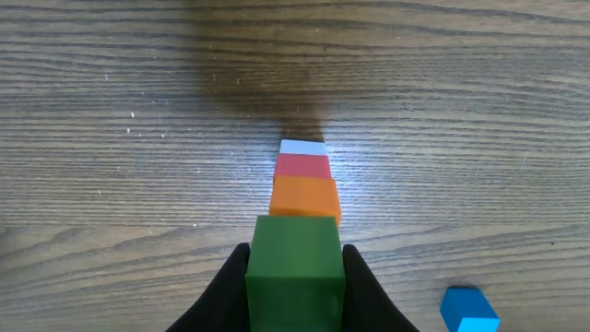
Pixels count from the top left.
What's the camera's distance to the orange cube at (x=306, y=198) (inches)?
About 4.6 inches

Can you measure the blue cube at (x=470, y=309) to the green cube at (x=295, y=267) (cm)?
About 19.1 centimetres

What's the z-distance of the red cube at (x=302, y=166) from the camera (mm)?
About 137 millimetres

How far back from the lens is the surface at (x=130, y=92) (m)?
About 0.169 metres

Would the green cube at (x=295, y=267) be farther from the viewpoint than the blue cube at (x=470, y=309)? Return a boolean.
False

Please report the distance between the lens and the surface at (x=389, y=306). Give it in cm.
About 6.0 centimetres

